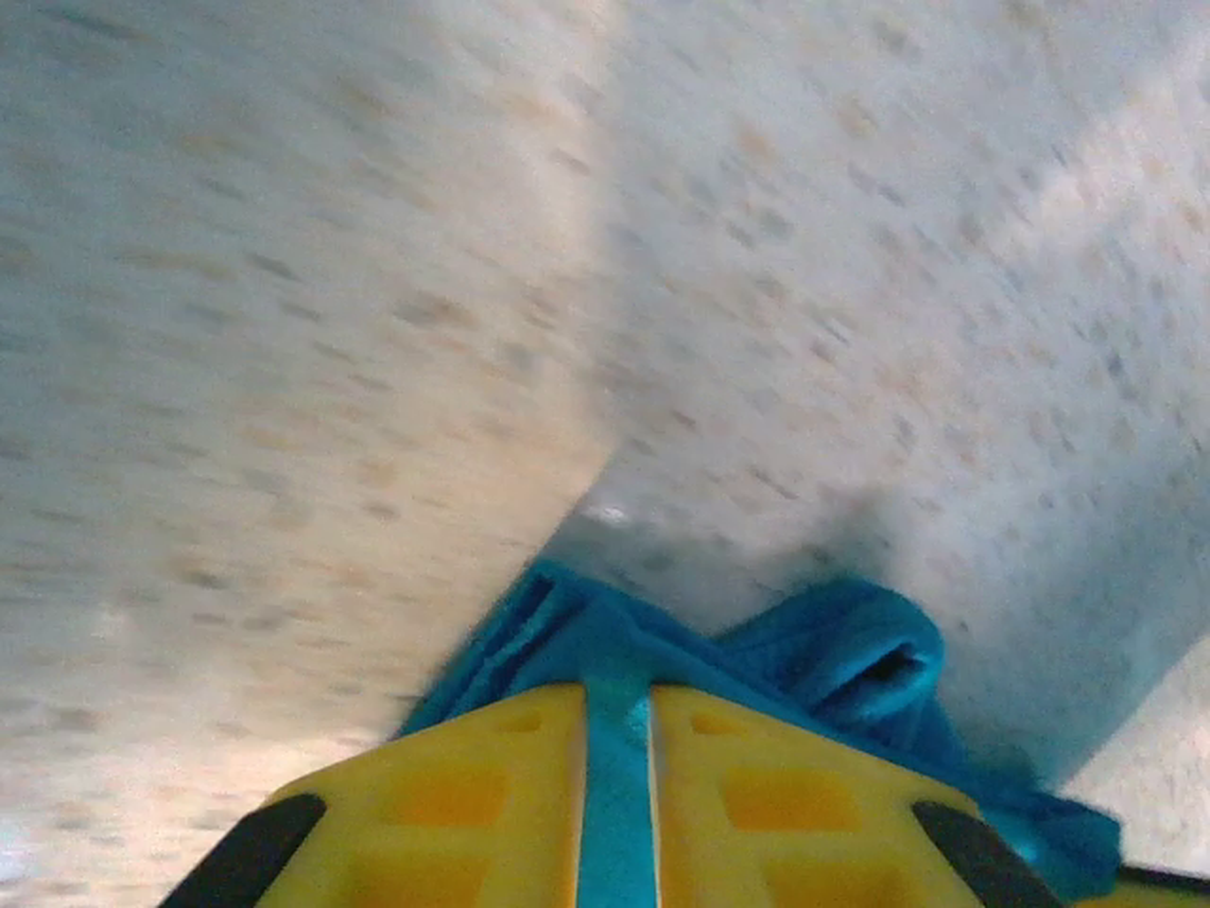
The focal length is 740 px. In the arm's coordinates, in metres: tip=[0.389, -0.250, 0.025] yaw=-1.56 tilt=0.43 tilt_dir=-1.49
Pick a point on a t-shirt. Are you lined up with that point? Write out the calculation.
T-shirt: pixel (832, 653)
Spot straight below the gripper: (605, 707)
Error right in the picture ≈ 0.038 m
Error up in the picture ≈ -0.005 m, ignoring height (the point only appears above the landing spot because of the viewpoint)
Picture right, in the arm's axes = (cos(yaw), sin(yaw)) = (cos(-1.56), sin(-1.56)) = (0.011, -1.000)
Picture up, in the arm's axes = (-sin(yaw), cos(yaw)) = (1.000, 0.011)
Move = error right × picture right + error up × picture up = 0.038 × (0.011, -1.000) + (-0.005) × (1.000, 0.011) = (-0.005, -0.038) m
Target = tip + move = (0.389, -0.250) + (-0.005, -0.038) = (0.384, -0.288) m
Distance to move = √((-0.005)² + (-0.038)²) = 0.038 m
Lined up (within 0.02 m)? 0.038 ≥ 0.02, so no
